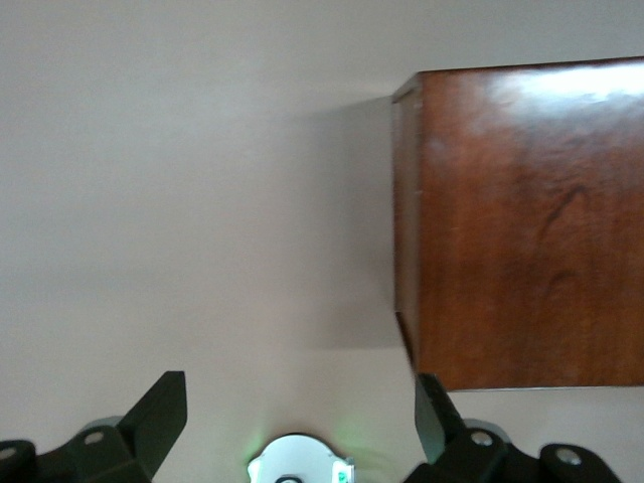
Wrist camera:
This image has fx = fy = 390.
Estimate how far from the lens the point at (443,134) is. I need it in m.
0.373 meters, roughly.
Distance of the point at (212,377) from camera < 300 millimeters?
no
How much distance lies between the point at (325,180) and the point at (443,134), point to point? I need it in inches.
I'd say 10.0 inches.
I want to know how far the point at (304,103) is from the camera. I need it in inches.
That's 22.5 inches.
